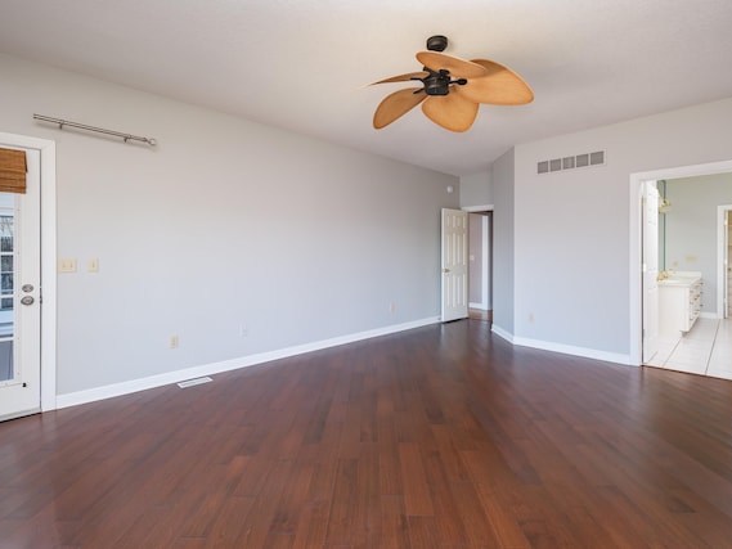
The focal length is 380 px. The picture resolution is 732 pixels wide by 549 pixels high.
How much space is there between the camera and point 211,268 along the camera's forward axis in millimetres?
3898

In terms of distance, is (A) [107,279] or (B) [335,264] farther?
(B) [335,264]

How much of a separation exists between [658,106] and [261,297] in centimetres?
454

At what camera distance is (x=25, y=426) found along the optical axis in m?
2.77

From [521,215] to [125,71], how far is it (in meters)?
4.56

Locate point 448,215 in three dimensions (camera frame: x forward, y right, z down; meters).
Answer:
(6.70, 1.47, -1.06)

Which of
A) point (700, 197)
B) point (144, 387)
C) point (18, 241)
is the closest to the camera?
point (18, 241)

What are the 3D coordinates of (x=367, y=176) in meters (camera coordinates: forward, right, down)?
(5.49, 0.02, -1.43)

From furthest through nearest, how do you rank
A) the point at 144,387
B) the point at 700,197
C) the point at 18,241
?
the point at 700,197, the point at 144,387, the point at 18,241

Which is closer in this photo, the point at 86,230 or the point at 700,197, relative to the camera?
the point at 86,230

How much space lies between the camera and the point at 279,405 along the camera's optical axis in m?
3.10

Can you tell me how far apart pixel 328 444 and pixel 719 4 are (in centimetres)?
354

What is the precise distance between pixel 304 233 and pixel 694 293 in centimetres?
626

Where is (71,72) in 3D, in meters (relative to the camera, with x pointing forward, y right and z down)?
(3.05, -2.36, -1.62)

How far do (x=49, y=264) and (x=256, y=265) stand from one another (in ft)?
5.85

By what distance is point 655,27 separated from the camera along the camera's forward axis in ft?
7.84

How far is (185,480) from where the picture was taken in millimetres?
2064

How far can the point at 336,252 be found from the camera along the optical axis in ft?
16.7

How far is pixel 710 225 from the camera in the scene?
6821mm

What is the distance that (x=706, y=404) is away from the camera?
3.03 m

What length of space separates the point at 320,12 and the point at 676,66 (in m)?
2.73

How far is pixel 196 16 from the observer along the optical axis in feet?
7.67

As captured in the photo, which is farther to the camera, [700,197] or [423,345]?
[700,197]
